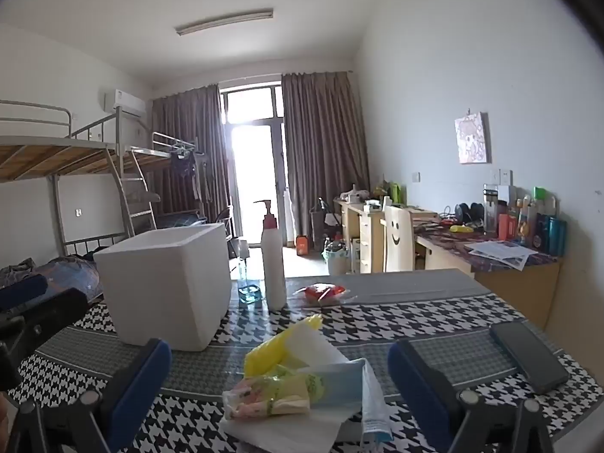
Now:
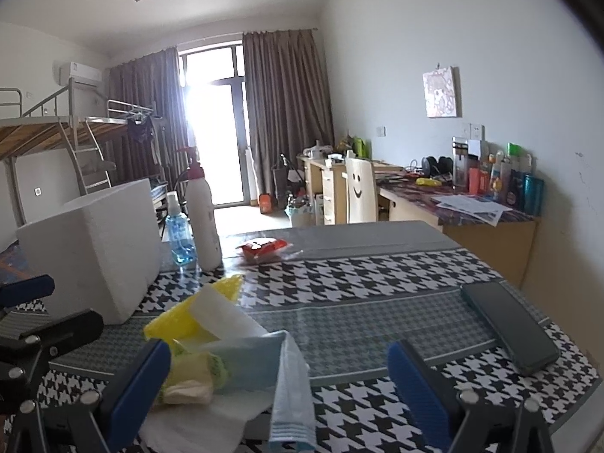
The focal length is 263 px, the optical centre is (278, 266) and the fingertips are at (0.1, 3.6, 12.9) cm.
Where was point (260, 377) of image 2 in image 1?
[342, 394]
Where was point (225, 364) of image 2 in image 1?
[322, 382]
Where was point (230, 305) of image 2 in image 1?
[322, 338]
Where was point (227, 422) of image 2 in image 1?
[325, 425]
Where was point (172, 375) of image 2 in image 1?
[278, 390]
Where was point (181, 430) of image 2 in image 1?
[287, 434]
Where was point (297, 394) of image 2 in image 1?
[378, 402]
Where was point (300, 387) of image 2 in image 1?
[379, 397]
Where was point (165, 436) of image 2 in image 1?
[274, 439]
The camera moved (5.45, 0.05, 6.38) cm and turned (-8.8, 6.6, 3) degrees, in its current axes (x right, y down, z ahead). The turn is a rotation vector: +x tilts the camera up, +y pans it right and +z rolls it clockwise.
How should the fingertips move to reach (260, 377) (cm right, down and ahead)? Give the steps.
Match in image 1: (342, 394)
Lens distortion: too large to triangulate
Estimated depth: about 19.1 cm
Right of the camera: about -1.4 cm
Down from the camera: about 8.6 cm
Offset = (right, down, depth) - fingertips = (-1.4, 8.6, 19.1) - (0.1, 3.6, 12.9) = (-1.5, 5.0, 6.2) cm
Between the fingers? no
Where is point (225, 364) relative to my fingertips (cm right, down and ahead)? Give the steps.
Match in image 1: (322, 382)
Lens distortion: too large to triangulate
Estimated depth: about 17.9 cm
Right of the camera: about -3.8 cm
Down from the camera: about 7.1 cm
Offset = (right, down, depth) - fingertips = (-3.8, 7.1, 17.9) - (0.1, 3.6, 12.9) = (-3.9, 3.5, 5.0) cm
Between the fingers? no
